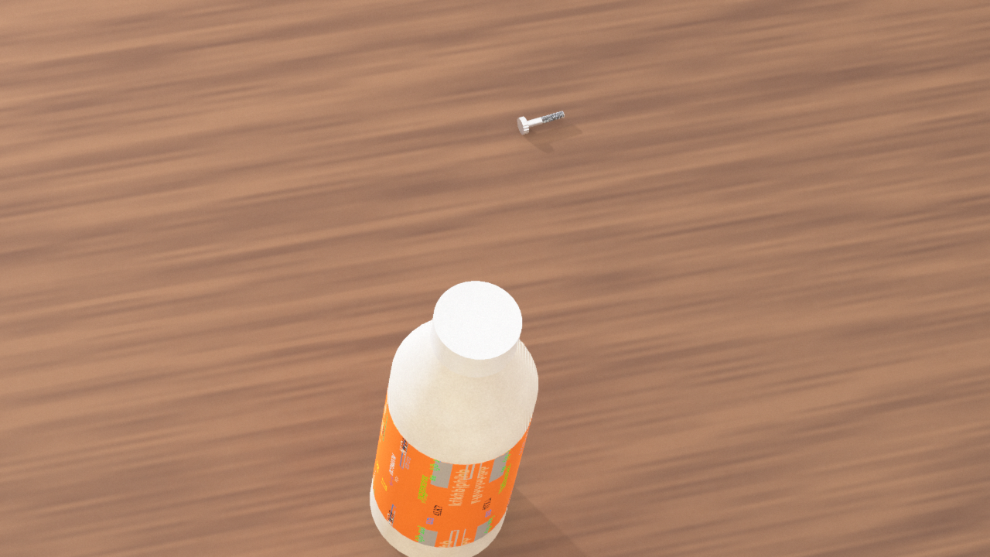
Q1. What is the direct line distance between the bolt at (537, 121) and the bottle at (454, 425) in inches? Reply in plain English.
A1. Roughly 8.7 in.

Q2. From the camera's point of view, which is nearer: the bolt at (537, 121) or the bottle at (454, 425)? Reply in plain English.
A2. It looks like the bottle is nearer.

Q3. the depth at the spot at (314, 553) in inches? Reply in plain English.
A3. The camera is 42.2 in from the spot at (314, 553).

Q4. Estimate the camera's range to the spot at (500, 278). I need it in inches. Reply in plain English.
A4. It's about 44.9 in away.

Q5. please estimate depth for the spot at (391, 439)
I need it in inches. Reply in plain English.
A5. The depth is 40.0 in.

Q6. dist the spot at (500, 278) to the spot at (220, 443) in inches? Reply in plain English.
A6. Around 5.2 in.

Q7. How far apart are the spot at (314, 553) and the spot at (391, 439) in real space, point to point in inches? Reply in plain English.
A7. I'd say 3.1 in.

